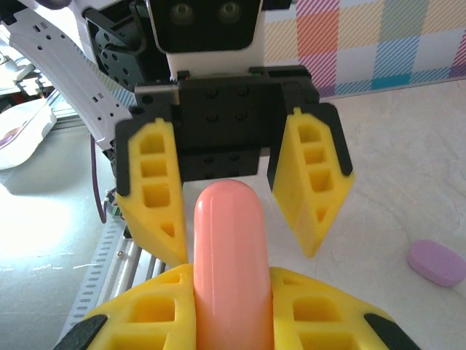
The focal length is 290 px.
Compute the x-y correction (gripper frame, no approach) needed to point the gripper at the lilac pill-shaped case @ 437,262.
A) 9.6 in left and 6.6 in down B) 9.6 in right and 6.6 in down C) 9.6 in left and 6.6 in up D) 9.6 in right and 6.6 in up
B

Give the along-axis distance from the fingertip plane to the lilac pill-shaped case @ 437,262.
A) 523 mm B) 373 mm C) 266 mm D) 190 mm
D

